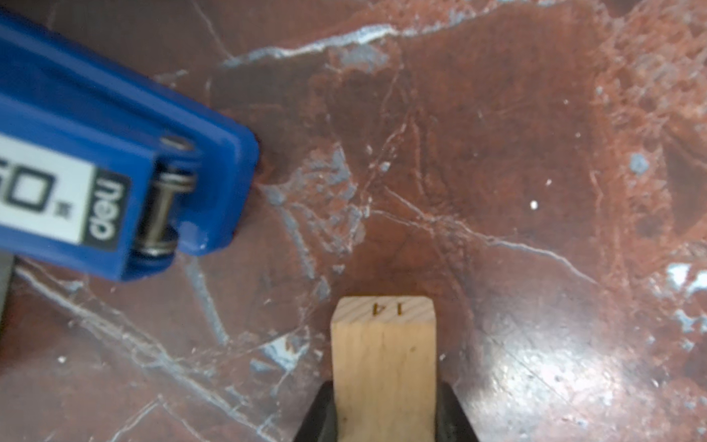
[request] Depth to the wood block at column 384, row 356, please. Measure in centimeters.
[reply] Approx. 8.0 cm.
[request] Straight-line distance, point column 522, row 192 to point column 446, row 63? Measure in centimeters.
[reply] Approx. 3.6 cm.
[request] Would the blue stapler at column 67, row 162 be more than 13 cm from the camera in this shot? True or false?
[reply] False.
